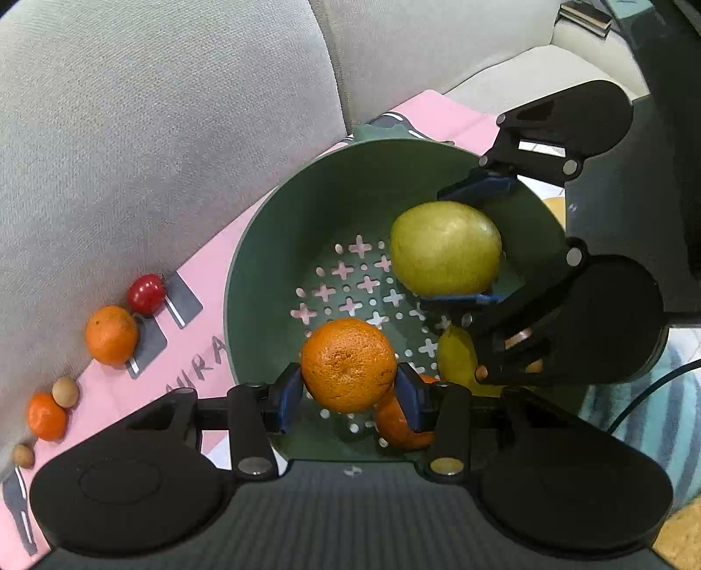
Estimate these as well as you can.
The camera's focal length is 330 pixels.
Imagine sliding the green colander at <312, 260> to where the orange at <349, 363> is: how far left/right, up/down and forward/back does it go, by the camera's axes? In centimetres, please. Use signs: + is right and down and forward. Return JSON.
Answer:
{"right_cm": 2.6, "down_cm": 4.9, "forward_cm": -8.7}
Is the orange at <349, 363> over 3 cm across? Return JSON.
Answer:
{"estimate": true}
